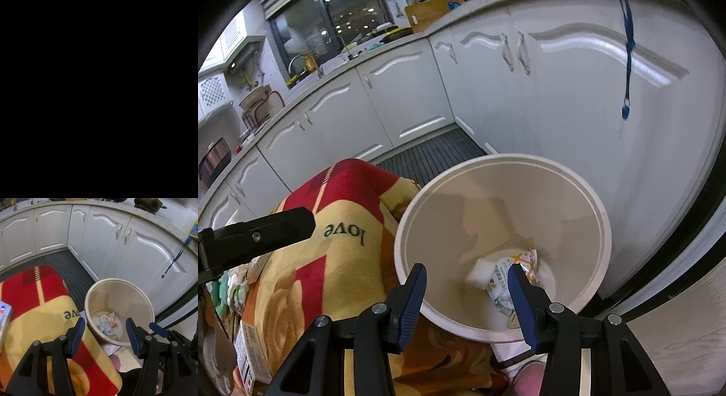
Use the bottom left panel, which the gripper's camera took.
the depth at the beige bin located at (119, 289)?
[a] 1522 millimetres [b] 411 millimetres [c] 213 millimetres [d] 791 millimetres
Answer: b
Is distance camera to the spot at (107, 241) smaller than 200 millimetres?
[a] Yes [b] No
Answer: b
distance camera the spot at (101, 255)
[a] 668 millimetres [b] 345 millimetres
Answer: a
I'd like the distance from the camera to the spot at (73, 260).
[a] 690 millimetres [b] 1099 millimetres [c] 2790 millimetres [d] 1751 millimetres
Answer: b
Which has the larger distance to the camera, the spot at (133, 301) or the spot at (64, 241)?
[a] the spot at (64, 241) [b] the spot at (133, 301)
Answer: a
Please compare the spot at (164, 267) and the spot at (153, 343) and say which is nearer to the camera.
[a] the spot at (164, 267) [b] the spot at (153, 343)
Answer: b
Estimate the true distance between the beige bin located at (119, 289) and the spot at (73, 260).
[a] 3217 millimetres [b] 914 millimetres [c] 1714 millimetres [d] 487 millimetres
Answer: b
